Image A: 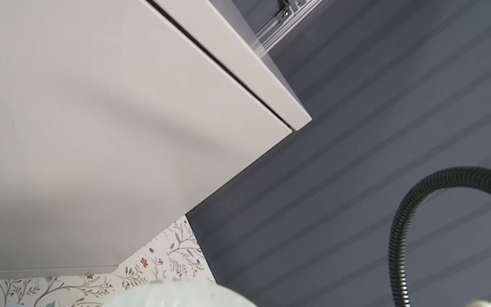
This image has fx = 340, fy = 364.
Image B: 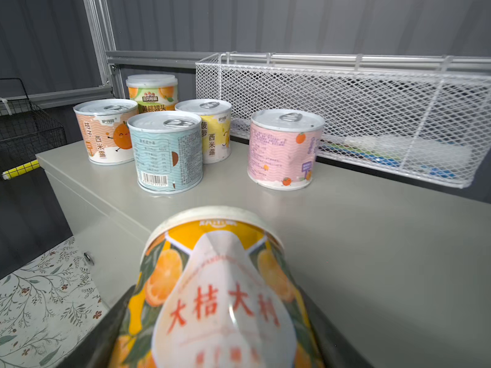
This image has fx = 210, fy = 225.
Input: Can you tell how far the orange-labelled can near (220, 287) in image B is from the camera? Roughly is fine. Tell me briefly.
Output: 6 centimetres from the camera.
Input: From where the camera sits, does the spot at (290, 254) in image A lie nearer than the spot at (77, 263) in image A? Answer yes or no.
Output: no
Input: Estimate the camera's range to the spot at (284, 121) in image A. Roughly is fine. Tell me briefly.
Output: Estimated at 37 centimetres.
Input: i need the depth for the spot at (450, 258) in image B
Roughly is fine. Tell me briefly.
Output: That's 17 centimetres.
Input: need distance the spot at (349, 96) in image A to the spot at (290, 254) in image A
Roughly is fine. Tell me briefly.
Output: Close to 33 centimetres.
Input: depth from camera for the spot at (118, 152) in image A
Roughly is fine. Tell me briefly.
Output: Depth: 27 centimetres.
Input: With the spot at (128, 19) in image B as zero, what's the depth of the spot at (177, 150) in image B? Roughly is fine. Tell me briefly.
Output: Around -32 centimetres, I think.
